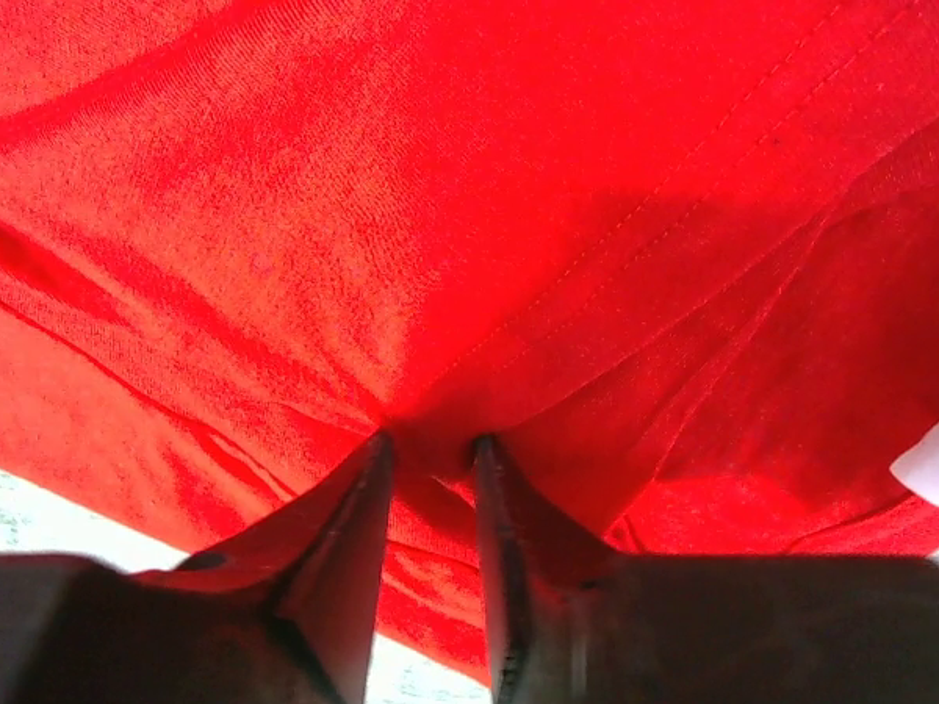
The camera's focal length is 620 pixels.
Question: What's the distance from the claw tips to the white tag at <919, 468>?
Answer: Distance is 9.5cm.

Question: What's the distance from the claw tips to the red cloth at <623, 235>?
Answer: Distance is 7.1cm.

